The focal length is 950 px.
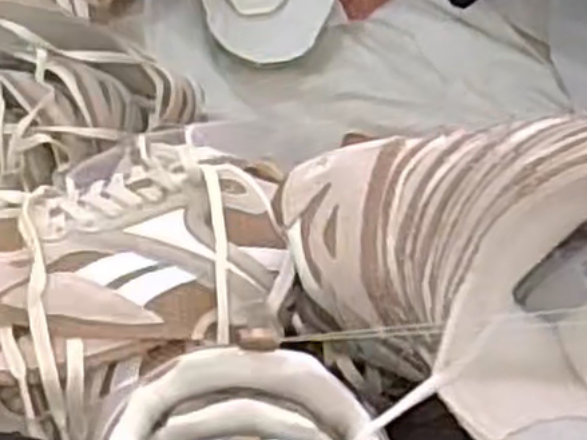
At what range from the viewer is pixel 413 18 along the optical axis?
3.608ft

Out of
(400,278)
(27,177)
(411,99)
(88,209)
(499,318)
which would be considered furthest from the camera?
(411,99)

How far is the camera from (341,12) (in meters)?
1.072

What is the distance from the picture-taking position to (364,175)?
1.714ft

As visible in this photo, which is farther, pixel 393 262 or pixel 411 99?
pixel 411 99

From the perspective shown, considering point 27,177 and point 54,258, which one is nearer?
point 54,258

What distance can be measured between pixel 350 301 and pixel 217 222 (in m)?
0.083

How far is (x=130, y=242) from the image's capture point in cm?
51.0

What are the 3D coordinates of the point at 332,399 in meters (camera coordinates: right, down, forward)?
(0.016, 0.075, 0.405)

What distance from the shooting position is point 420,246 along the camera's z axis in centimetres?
47.6

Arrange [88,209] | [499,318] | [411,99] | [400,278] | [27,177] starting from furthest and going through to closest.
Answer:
[411,99] → [27,177] → [88,209] → [400,278] → [499,318]

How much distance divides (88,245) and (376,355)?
0.551ft

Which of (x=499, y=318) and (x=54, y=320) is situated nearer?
(x=499, y=318)

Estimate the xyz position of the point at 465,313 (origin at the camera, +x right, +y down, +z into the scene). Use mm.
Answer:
(73, 39, 408)

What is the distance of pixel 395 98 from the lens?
1.019 m

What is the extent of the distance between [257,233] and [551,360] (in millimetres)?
168

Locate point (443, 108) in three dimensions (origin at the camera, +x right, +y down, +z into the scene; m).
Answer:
(0.158, -0.117, 1.007)

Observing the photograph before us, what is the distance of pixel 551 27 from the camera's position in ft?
3.643

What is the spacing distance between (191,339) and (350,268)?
0.090 m

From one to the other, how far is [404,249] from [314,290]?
64mm

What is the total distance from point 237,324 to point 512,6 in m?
0.682

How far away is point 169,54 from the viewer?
3.280 ft

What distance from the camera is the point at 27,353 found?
477 millimetres
